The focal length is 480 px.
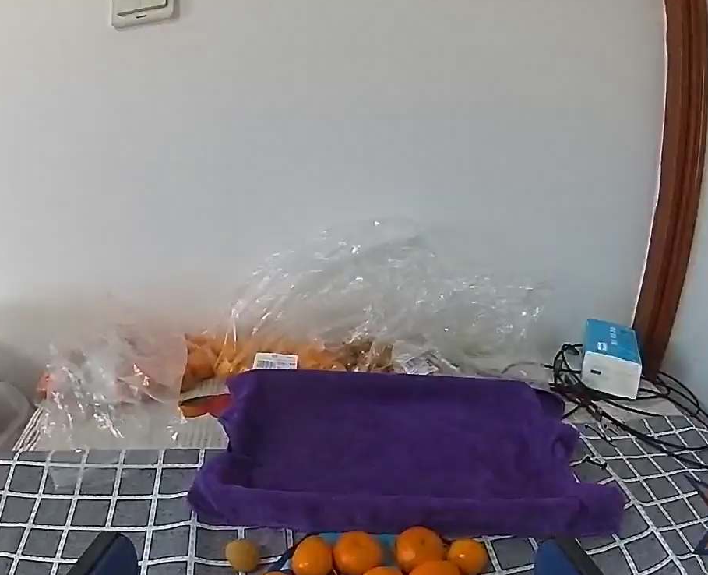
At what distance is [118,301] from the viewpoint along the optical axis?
63.2cm

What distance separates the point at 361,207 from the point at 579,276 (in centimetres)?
37.0

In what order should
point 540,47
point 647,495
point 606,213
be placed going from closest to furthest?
point 647,495 → point 540,47 → point 606,213

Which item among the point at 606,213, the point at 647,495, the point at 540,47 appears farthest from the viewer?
the point at 606,213

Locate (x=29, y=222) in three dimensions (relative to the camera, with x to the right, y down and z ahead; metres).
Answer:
(-0.458, -0.121, 0.576)

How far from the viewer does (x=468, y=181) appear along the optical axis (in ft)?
2.148

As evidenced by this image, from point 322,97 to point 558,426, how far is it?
484mm

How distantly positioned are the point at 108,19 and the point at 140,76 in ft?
0.340

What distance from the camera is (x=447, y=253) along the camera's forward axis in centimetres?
67.6

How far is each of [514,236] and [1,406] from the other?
792 millimetres

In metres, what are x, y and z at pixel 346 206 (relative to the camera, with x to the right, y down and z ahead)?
(-0.009, -0.110, 0.644)

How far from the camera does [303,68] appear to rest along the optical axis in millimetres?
580

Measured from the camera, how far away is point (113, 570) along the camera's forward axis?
7.8 cm

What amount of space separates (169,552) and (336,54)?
59.2 centimetres

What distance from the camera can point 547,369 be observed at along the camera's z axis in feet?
2.139

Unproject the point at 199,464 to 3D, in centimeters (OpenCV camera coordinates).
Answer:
(-15.3, 16.9, 42.7)

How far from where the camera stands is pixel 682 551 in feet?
1.048

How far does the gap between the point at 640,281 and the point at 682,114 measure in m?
0.309

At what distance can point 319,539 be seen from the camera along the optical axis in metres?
0.331

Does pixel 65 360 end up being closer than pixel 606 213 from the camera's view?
Yes

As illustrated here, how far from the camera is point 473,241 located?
0.682 metres

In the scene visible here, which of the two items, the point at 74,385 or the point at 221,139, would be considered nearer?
the point at 74,385
